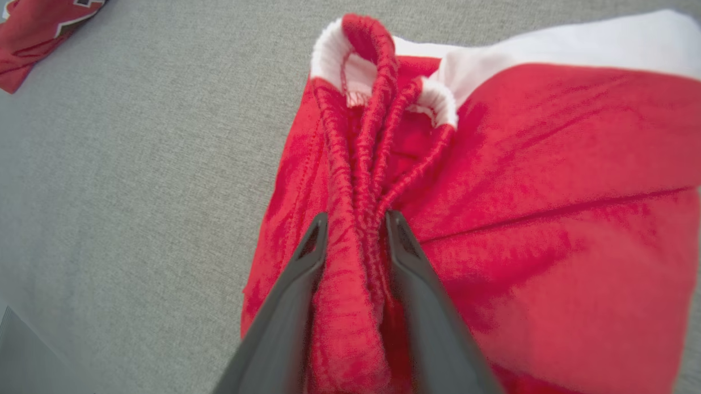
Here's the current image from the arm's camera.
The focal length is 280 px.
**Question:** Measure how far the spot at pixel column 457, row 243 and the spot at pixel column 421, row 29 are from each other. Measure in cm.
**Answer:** The distance of the spot at pixel column 457, row 243 from the spot at pixel column 421, row 29 is about 11.9cm.

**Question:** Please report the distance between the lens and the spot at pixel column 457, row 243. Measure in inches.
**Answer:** The spot at pixel column 457, row 243 sits 4.2in from the camera.

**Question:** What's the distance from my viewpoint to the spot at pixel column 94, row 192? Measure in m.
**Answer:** The range from the camera to the spot at pixel column 94, row 192 is 0.189m.

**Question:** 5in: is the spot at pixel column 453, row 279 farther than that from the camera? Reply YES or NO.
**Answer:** NO.

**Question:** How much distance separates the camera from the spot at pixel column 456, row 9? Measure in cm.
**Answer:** The distance between the lens and the spot at pixel column 456, row 9 is 15.1cm.

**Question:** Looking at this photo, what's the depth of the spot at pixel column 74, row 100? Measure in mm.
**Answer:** In camera coordinates, the spot at pixel column 74, row 100 has a depth of 224mm.

